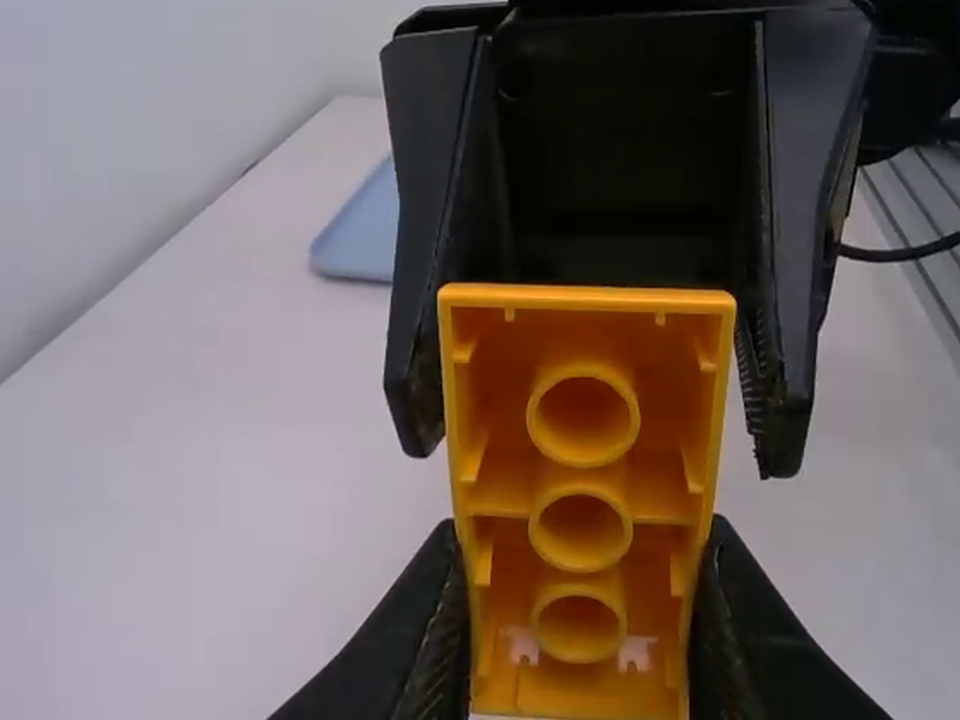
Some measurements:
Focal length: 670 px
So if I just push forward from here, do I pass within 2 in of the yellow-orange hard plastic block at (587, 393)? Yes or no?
Yes
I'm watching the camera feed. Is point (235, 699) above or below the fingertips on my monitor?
Below
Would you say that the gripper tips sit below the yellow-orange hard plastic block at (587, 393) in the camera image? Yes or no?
Yes
